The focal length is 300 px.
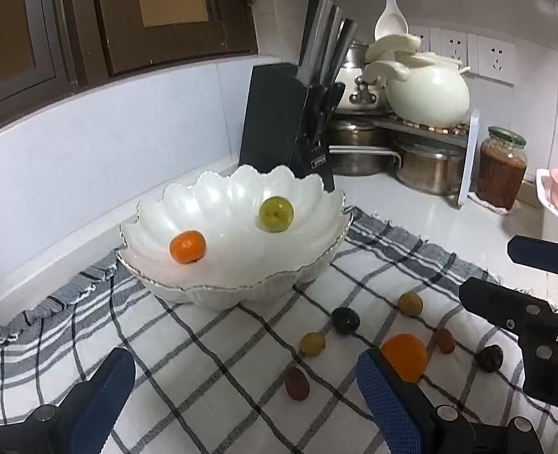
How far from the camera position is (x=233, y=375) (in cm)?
24.5

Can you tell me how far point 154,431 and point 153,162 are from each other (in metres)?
0.398

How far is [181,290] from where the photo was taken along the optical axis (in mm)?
256

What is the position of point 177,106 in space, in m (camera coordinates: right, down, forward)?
(-0.163, -0.206, 0.459)

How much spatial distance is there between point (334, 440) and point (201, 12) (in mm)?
729

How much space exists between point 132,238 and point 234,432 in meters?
0.260

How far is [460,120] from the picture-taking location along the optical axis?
0.443m

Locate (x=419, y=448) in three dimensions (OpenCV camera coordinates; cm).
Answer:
(3.9, 5.5, 5.7)

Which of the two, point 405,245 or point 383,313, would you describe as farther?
point 405,245

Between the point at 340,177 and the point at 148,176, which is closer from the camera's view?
the point at 148,176

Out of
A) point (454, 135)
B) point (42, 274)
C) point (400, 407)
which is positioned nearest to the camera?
point (400, 407)

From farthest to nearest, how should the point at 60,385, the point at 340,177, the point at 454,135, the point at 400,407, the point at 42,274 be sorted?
the point at 340,177
the point at 454,135
the point at 42,274
the point at 60,385
the point at 400,407

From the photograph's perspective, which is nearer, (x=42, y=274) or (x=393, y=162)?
(x=42, y=274)

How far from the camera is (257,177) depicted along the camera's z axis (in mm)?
477

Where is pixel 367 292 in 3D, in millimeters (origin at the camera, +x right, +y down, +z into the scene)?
(101, 71, 326)

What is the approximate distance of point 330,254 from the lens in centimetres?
29.1

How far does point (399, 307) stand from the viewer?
0.293 metres

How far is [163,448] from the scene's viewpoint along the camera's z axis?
0.593 ft

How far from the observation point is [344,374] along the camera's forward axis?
240 mm

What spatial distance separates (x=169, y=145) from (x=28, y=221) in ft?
0.847

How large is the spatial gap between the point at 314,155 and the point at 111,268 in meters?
0.358

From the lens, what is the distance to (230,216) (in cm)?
46.3

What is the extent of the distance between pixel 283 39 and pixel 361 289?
1.858 feet
